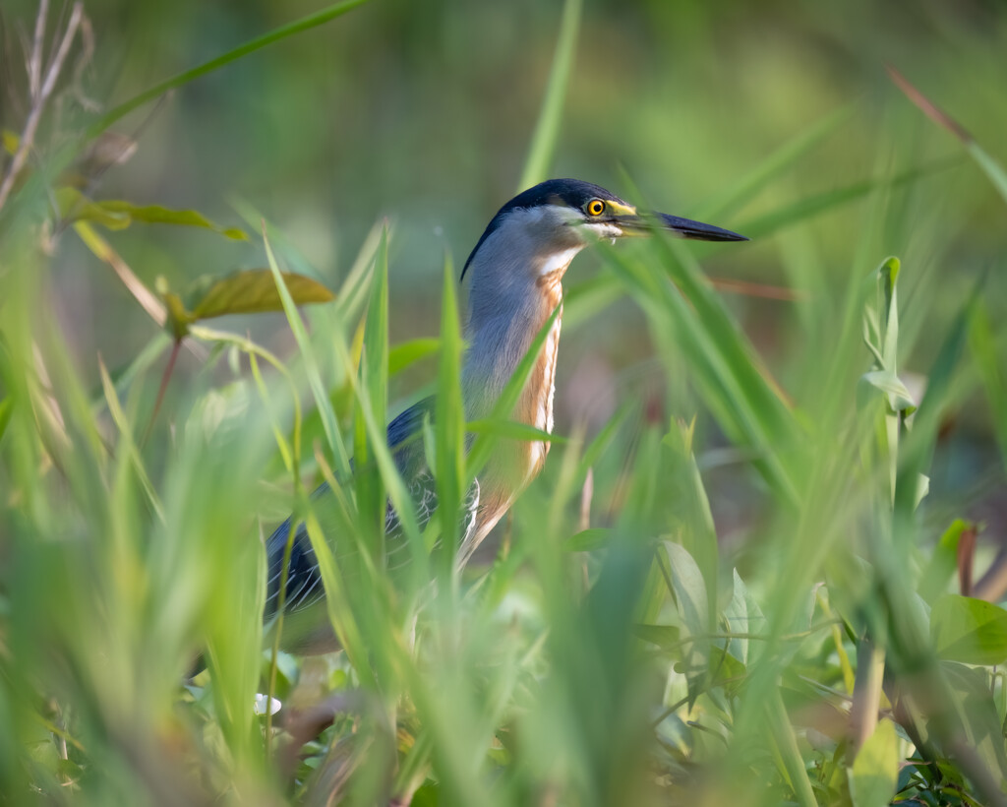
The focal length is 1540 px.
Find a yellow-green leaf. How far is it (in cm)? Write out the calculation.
Location: (168, 217)
Edge pixels: (95, 202), (247, 236)
Size in pixels = sqrt((247 - 95)**2 + (236 - 202)**2) = 156 px
Real size ~ 7.3 cm
Depth = focal length * real size / size in pixels = 1540 * 7.3 / 156 = 72.1 cm
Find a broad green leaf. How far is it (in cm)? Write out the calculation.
Location: (132, 214)
Edge pixels: (57, 202), (247, 236)
Size in pixels = sqrt((247 - 57)**2 + (236 - 202)**2) = 193 px
Real size ~ 9.2 cm
Depth = focal length * real size / size in pixels = 1540 * 9.2 / 193 = 73.4 cm
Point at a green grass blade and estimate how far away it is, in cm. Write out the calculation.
Location: (378, 403)
Edge pixels: (372, 554), (386, 227)
Size in pixels = sqrt((386 - 372)**2 + (554 - 227)**2) = 327 px
Real size ~ 13.3 cm
Depth = focal length * real size / size in pixels = 1540 * 13.3 / 327 = 62.6 cm
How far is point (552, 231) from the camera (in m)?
0.875
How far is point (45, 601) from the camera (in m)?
0.524
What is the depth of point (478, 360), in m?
0.860
